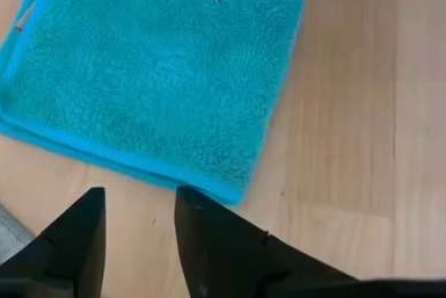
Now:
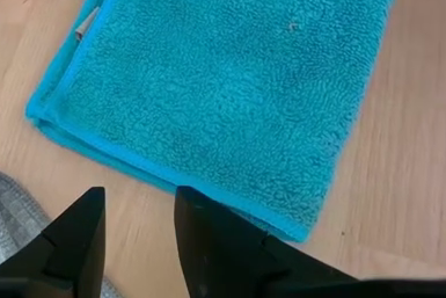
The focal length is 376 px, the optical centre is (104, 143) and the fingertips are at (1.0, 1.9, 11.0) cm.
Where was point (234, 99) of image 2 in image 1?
[167, 74]
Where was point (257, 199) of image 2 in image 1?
[190, 166]
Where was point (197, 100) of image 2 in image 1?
[133, 79]
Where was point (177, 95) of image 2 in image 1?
[114, 77]
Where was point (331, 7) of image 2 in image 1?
out of view
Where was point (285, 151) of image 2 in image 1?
[214, 118]
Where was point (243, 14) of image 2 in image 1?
out of view
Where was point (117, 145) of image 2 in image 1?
[59, 130]
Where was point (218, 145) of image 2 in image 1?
[154, 120]
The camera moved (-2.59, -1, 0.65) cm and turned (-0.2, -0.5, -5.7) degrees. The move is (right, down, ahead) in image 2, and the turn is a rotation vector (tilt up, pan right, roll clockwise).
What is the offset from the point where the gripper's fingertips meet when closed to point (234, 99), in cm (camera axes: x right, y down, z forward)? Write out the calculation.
Same point in image 1: (167, 74)
Lens distortion: small
Without the rotation = (167, 74) rotated by (0.2, 0.5, 5.7) degrees = (177, 79)
Shift in x = 177 - 234 = -57 px
Pixels from centre = 177 - 104 = 73 px
Depth = (focal length * move right - pixels from centre * move ahead) / shift = (376 * (-2.59) - 73 * 0.65) / (-57) = (-973.84 - 47.45) / (-57) = -1021.29 / (-57) = 17.9 cm
Right of the camera = (x - centre x) * depth / focal length = (234 - 104) * 17.9 / 376 = 6.2 cm
Down from the camera = (y - centre y) * depth / focal length = (99 - 143) * 17.9 / 376 = -2.1 cm
From the fingertips = (right, down, depth) - fingertips = (6.2, -2.1, 17.9) - (1.0, 1.9, 11.0) = (5.2, -4.0, 6.9) cm
Between the fingers? no
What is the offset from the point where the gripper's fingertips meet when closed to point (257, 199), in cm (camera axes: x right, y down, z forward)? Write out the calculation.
Same point in image 1: (190, 166)
Lens distortion: small
Without the rotation = (190, 166) rotated by (0.2, 0.5, 5.7) degrees = (191, 173)
Shift in x = 191 - 257 = -66 px
Pixels from centre = 191 - 104 = 87 px
Depth = (focal length * move right - pixels from centre * move ahead) / shift = (376 * (-2.59) - 87 * 0.65) / (-66) = (-973.84 - 56.55) / (-66) = -1030.39 / (-66) = 15.6 cm
Right of the camera = (x - centre x) * depth / focal length = (257 - 104) * 15.6 / 376 = 6.3 cm
Down from the camera = (y - centre y) * depth / focal length = (199 - 143) * 15.6 / 376 = 2.3 cm
From the fingertips = (right, down, depth) - fingertips = (6.3, 2.3, 15.6) - (1.0, 1.9, 11.0) = (5.3, 0.4, 4.6) cm
Between the fingers? no
